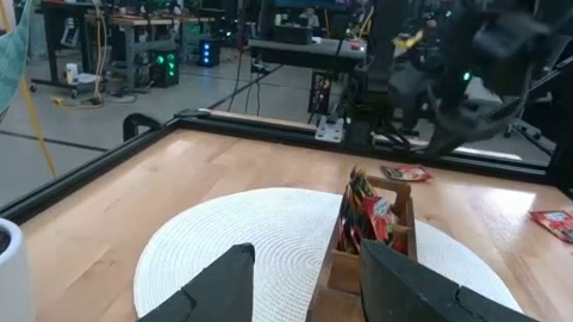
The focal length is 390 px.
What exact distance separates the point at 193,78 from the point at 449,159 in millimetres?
4405

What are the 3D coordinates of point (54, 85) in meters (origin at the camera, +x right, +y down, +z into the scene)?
(-2.279, -0.741, 3.698)

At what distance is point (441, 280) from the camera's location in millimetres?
78

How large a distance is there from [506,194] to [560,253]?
0.173 m

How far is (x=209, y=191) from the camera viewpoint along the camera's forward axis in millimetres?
549

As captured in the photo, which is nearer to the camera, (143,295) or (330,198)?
(143,295)

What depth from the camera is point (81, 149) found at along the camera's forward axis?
248.6 centimetres

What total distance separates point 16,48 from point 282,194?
37.8 centimetres

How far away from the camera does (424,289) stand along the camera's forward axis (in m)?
0.074

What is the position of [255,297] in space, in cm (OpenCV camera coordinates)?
(-2.9, 12.7, 35.1)

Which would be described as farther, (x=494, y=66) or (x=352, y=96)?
(x=352, y=96)

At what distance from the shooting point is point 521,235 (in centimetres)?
51.6

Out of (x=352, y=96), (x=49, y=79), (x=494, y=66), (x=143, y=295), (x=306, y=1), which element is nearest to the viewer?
(x=143, y=295)

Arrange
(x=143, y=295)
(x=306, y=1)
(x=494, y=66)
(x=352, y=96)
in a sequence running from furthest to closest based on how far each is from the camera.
(x=306, y=1), (x=352, y=96), (x=494, y=66), (x=143, y=295)

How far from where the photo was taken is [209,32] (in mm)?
4585

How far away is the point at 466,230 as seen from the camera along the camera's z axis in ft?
1.687

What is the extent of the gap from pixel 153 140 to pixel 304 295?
458 mm

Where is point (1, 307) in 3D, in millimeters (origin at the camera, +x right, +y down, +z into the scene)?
(-196, 100, 248)

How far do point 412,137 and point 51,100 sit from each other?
11.795 ft

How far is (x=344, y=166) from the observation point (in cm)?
69.5

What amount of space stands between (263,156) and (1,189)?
1926 millimetres

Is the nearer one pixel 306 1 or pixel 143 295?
pixel 143 295

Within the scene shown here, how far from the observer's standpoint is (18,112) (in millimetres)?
3159
